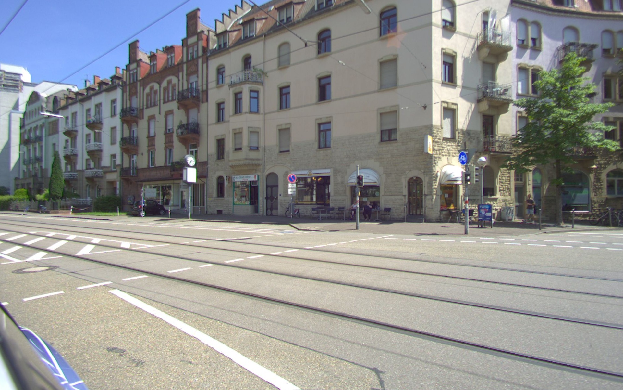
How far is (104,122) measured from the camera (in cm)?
4324

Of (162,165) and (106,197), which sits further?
(106,197)

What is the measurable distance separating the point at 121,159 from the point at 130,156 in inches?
75.1

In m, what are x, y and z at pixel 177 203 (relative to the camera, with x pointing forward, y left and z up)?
(35.05, 13.96, -1.05)

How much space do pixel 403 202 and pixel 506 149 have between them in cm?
858

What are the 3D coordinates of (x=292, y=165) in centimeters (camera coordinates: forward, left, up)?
(2582, 110, 223)

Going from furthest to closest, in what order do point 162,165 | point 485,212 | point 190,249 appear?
point 162,165
point 485,212
point 190,249

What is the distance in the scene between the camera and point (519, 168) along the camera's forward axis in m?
19.4

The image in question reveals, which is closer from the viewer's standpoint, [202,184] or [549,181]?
[549,181]

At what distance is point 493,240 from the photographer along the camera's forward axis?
42.5 feet

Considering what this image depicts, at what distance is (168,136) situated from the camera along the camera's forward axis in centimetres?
3522

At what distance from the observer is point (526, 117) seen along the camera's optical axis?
76.2ft

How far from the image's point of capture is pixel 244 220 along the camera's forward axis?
25.6 meters

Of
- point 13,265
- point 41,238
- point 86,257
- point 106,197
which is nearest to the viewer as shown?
point 13,265

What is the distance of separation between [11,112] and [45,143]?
100 ft

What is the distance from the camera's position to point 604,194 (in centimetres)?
2399

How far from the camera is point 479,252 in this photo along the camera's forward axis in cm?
953

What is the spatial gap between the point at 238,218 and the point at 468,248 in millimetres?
21249

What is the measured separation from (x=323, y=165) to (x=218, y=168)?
11.6 meters

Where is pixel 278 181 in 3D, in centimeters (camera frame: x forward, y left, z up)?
(2675, 236, 103)

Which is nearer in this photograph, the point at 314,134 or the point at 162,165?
the point at 314,134

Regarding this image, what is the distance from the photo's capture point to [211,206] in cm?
3114

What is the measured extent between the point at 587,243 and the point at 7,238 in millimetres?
23071
